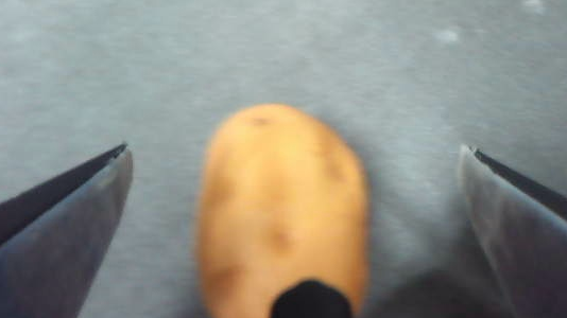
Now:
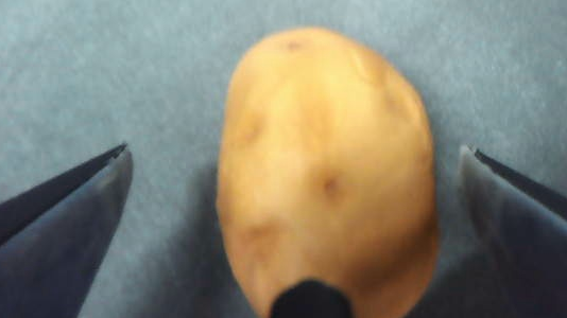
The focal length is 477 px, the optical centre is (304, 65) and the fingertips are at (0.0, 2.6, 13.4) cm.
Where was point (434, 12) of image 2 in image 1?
[382, 80]
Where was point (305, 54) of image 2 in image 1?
[269, 129]
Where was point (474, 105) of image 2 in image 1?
[411, 161]
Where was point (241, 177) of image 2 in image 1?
[217, 229]
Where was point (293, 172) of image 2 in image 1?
[256, 227]
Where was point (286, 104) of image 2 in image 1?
[253, 172]
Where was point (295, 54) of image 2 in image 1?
[261, 129]
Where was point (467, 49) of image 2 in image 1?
[408, 112]
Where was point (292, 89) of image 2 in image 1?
[257, 159]
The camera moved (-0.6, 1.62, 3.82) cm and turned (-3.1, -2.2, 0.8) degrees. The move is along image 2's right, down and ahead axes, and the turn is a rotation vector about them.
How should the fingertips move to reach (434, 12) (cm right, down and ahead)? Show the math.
Same point in image 1: (382, 80)
Lens distortion: small
Corrected for the turn = (382, 80) rotated by (3.1, 2.2, -0.8) degrees = (401, 53)
Disparity in y = 53 - 12 = 41 px
Pixels from centre = 53 - 65 = -12 px
Depth = (focal length · move down - pixels from centre · move ahead) / disparity = (477 · 1.62 - (-12) · 3.82) / 41 = (772.74 - (-45.84)) / 41 = 818.58 / 41 = 20.0 cm
Right of the camera = (x - centre x) · depth / focal length = (434 - 304) · 20.0 / 477 = 5.5 cm
Down from the camera = (y - centre y) · depth / focal length = (12 - 65) · 20.0 / 477 = -2.2 cm
From the fingertips = (right, down, depth) - fingertips = (5.5, -2.2, 20.0) - (0.0, 2.6, 13.4) = (5.5, -4.8, 6.6) cm
Between the fingers? no
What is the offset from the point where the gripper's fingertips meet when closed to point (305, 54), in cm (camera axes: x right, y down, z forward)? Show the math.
Same point in image 1: (269, 129)
Lens distortion: small
Corrected for the turn = (269, 129) rotated by (3.1, 2.2, -0.8) degrees = (288, 103)
Disparity in y = 103 - 54 = 49 px
Pixels from centre = 103 - 65 = 38 px
Depth = (focal length · move down - pixels from centre · move ahead) / disparity = (477 · 1.62 - 38 · 3.82) / 49 = (772.74 - 145.16) / 49 = 627.58 / 49 = 12.8 cm
Right of the camera = (x - centre x) · depth / focal length = (305 - 304) · 12.8 / 477 = 0.0 cm
Down from the camera = (y - centre y) · depth / focal length = (54 - 65) · 12.8 / 477 = -0.3 cm
From the fingertips = (right, down, depth) - fingertips = (0.0, -0.3, 12.8) - (0.0, 2.6, 13.4) = (0.0, -2.9, -0.6) cm
Between the fingers? no
